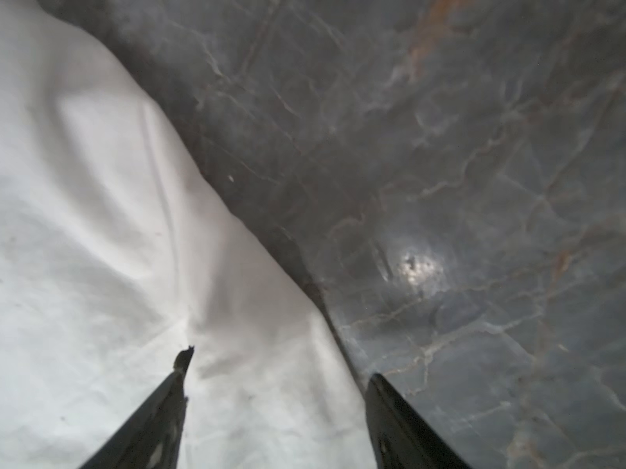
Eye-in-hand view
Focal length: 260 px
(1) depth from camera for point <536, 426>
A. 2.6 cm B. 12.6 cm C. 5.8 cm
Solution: B. 12.6 cm
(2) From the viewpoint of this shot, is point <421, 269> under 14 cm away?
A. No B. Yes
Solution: B. Yes
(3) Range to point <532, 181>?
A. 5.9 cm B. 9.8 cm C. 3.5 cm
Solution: B. 9.8 cm
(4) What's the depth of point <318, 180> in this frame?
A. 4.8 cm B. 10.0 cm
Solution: B. 10.0 cm
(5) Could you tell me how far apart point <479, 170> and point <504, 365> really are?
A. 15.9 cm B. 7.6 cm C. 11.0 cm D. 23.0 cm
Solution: B. 7.6 cm
